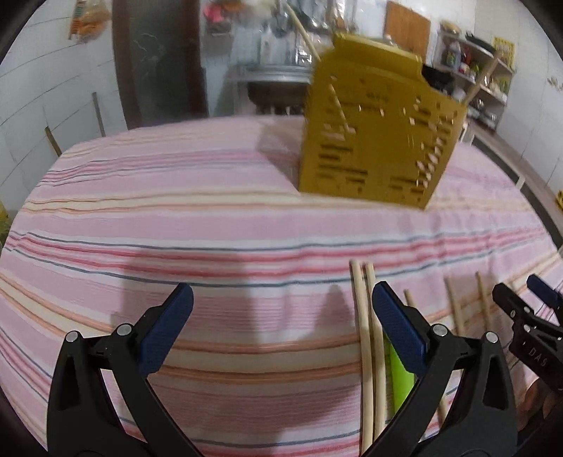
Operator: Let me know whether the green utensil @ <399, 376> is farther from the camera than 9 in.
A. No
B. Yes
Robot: A. No
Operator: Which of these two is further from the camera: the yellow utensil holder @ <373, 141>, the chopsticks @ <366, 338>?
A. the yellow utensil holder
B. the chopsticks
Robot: A. the yellow utensil holder
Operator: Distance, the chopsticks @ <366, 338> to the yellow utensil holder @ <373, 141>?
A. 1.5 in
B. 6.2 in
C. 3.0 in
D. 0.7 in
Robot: B. 6.2 in
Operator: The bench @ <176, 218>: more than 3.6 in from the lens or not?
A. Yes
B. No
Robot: A. Yes
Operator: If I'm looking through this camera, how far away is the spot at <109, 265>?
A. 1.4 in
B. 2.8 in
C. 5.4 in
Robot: C. 5.4 in
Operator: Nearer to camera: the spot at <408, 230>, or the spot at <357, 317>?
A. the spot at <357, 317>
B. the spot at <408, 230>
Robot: A. the spot at <357, 317>
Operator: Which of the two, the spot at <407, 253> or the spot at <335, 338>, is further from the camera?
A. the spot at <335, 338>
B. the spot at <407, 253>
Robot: B. the spot at <407, 253>
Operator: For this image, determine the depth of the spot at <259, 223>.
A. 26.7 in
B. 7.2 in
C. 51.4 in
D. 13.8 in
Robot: B. 7.2 in
